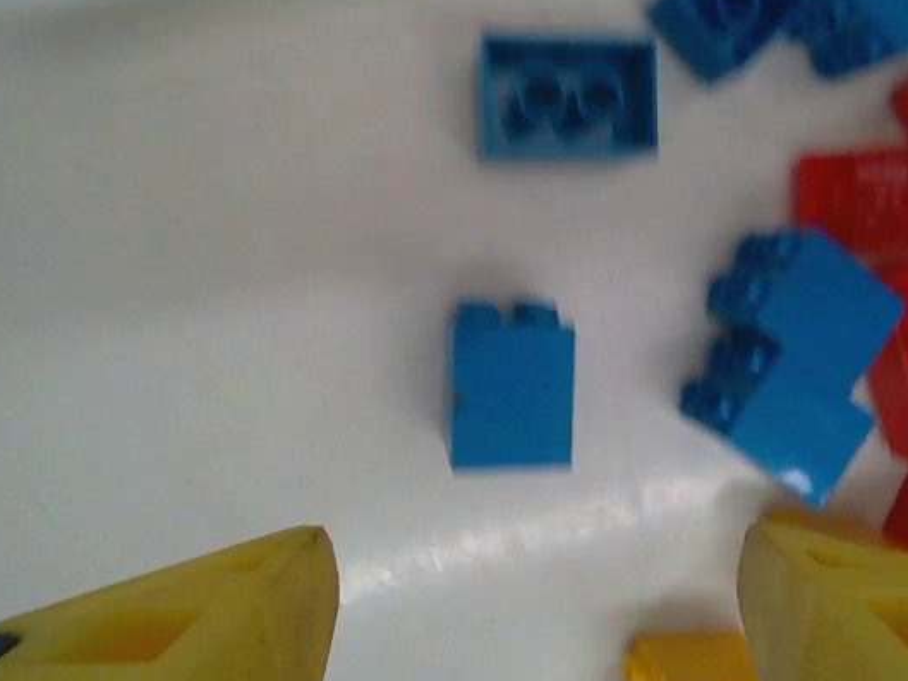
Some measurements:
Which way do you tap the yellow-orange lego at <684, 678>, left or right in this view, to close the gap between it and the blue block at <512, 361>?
left
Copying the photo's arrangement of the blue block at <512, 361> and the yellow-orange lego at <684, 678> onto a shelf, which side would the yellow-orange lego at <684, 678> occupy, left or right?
right
